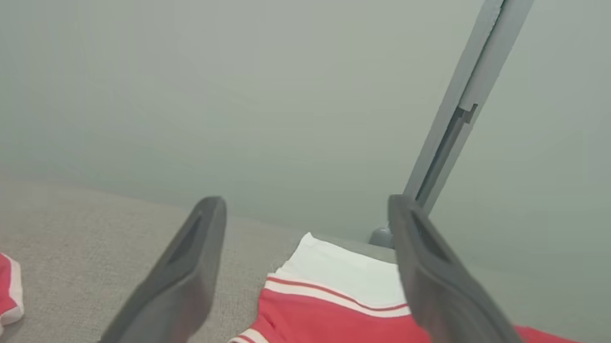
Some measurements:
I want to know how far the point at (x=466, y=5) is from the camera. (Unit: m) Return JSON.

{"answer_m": 0.600}

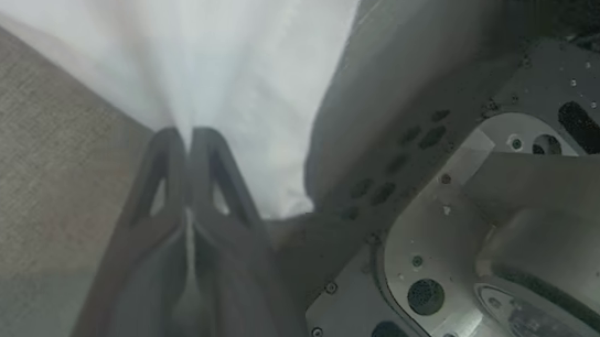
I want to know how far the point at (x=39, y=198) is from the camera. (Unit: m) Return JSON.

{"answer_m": 0.143}

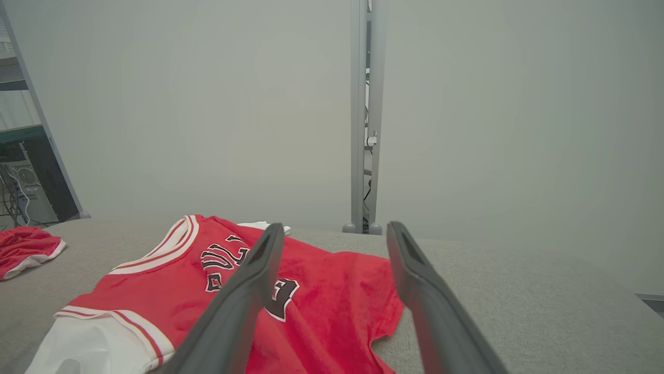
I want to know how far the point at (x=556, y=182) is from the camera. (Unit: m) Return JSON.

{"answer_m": 0.590}

